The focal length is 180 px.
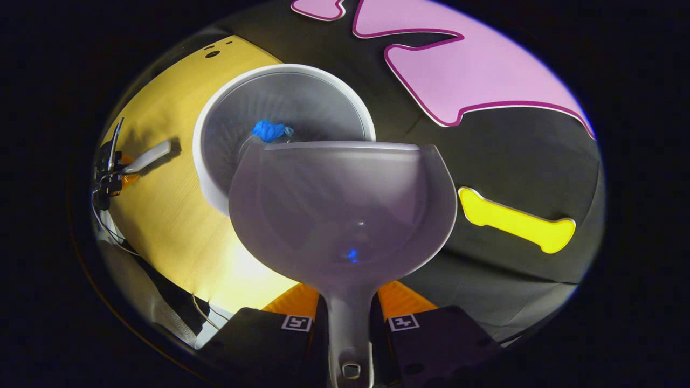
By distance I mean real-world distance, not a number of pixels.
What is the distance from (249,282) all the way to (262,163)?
1.359 ft

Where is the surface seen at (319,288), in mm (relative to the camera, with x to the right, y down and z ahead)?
(-18, 69, 101)

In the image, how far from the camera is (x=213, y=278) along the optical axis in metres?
0.316

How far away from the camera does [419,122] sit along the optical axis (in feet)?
0.759

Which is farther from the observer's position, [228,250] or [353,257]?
[228,250]

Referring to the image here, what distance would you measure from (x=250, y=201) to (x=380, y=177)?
129 millimetres

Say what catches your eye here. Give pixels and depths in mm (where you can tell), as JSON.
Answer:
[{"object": "table", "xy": [161, 215]}, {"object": "black booth wall", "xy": [512, 161]}, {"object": "grey dustpan", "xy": [345, 205], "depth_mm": 164}]

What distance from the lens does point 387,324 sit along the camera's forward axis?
6.2cm

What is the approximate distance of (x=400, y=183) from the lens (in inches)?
6.53

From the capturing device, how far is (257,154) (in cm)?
15.9

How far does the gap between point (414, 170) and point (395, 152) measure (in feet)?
0.094

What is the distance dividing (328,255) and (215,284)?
0.446 m

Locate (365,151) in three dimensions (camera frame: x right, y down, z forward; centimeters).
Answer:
(1.9, -5.3, 16.5)

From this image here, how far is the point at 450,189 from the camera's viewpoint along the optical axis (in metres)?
0.135

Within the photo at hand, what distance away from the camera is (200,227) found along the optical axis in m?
0.302

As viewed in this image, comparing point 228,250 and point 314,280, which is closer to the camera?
point 314,280

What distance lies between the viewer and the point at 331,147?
0.164 metres

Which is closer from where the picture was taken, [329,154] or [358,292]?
[358,292]
